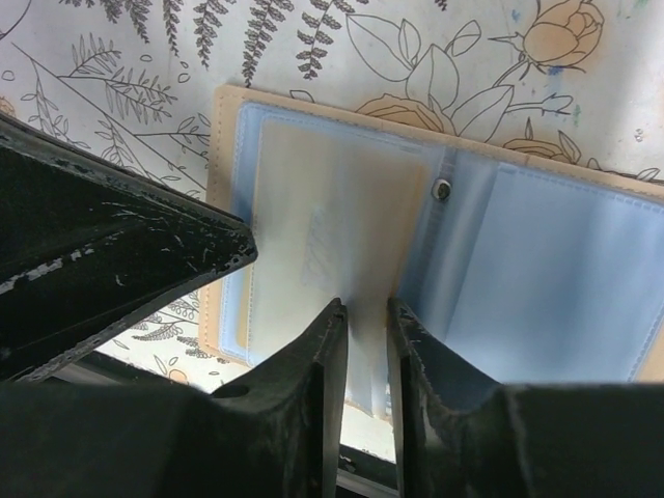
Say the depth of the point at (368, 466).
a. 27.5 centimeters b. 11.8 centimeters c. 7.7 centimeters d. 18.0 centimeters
d.
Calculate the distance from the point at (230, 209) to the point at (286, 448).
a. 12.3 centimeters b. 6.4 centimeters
a.
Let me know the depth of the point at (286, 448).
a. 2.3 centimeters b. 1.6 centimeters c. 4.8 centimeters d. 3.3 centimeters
c.
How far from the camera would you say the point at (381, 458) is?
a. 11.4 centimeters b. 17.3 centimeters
b.
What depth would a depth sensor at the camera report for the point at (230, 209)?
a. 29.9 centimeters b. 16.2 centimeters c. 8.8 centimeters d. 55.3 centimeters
b.
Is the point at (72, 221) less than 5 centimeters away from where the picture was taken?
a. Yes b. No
b.
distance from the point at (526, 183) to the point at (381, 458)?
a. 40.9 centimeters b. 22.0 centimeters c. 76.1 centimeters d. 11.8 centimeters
d.
